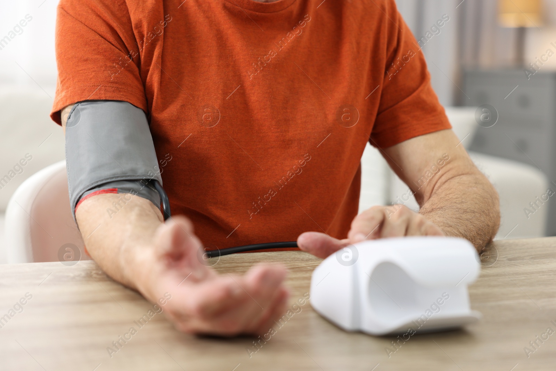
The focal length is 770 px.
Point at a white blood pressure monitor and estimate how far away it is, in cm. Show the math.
Position in the image: (397, 285)
Edge pixels: (311, 292), (477, 275)
Size in the image = √((477 - 311)² + (292 - 275)²) = 167 px
Physical size ≈ 14.3 cm
Distance from the camera = focal length · physical size / size in the image = 770 · 14.3 / 167 = 65.9 cm
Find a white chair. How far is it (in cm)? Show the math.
Position in the image: (41, 218)
Edge pixels: (32, 262), (52, 164)
Size in the image = √((52 - 32)² + (262 - 164)²) = 100 px
Physical size ≈ 13.6 cm
Distance from the camera = focal length · physical size / size in the image = 770 · 13.6 / 100 = 104.7 cm
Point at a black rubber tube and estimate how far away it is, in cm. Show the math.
Position in the image: (223, 250)
Edge pixels: (150, 180), (295, 247)
Size in the image = √((295 - 150)² + (247 - 180)²) = 160 px
Physical size ≈ 18.1 cm
Distance from the camera = focal length · physical size / size in the image = 770 · 18.1 / 160 = 87.1 cm
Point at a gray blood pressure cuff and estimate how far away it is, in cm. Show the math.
Position in the image: (110, 153)
Edge pixels: (88, 101), (129, 200)
Size in the image = √((129 - 88)² + (200 - 101)²) = 107 px
Physical size ≈ 11.9 cm
Distance from the camera = focal length · physical size / size in the image = 770 · 11.9 / 107 = 85.6 cm
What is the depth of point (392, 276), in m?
0.671
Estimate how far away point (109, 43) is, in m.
0.949
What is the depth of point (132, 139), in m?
0.876
